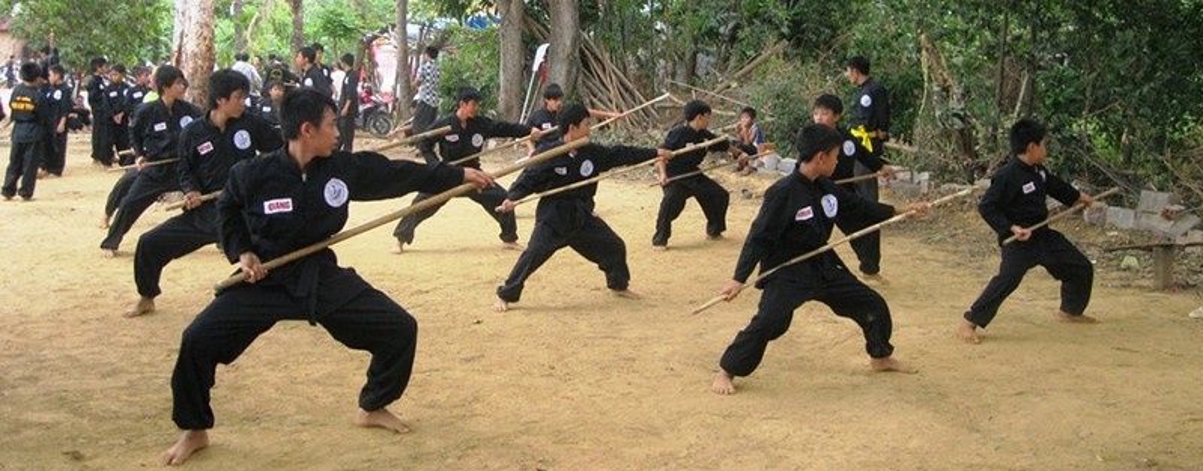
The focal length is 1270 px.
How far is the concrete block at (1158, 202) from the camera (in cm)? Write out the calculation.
Edge pixels: (1138, 198), (1176, 202)
Actual span ≈ 31.8 cm
Apparent span = √((1176 − 1138)² + (202 − 198)²) = 38 px
Depth = focal length × actual span / apparent span = 1270 × 31.8 / 38 = 1062.8 cm
